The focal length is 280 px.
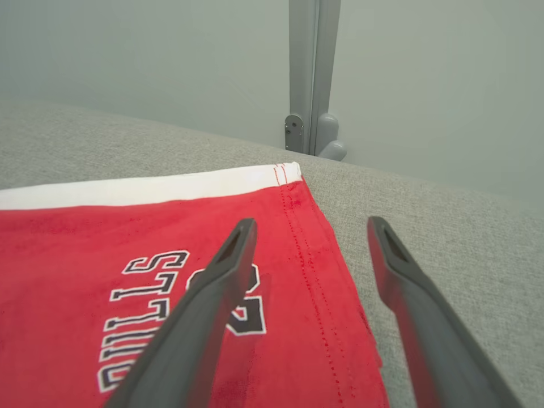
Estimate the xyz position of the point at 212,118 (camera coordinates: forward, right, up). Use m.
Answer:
(0.573, -0.118, 0.172)

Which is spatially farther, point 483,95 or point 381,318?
point 483,95

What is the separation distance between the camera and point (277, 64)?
454mm

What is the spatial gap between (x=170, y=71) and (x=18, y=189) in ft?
1.32

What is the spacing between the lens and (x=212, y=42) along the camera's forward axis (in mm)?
464

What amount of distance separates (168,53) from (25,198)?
403 millimetres

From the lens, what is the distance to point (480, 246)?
177 millimetres

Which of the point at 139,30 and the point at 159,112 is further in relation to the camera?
the point at 159,112

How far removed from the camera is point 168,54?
507 millimetres

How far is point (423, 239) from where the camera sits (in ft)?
0.59

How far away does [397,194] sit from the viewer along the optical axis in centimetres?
21.9

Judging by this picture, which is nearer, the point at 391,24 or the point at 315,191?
the point at 315,191

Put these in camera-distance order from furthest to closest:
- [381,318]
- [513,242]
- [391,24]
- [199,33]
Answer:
1. [199,33]
2. [391,24]
3. [513,242]
4. [381,318]

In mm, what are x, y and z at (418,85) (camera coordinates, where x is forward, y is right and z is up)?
(402, 222, 180)

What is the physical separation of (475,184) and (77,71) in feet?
2.71

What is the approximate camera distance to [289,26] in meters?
0.41

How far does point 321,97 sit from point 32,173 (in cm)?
39.9

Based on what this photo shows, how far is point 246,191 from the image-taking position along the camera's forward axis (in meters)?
0.21

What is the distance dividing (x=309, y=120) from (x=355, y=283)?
40.6cm

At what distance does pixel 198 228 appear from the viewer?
0.18m

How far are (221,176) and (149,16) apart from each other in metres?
0.41

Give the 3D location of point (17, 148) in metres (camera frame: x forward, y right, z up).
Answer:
(0.255, -0.221, 0.048)

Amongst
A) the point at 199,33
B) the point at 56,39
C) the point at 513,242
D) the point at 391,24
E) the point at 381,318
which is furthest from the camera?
the point at 56,39
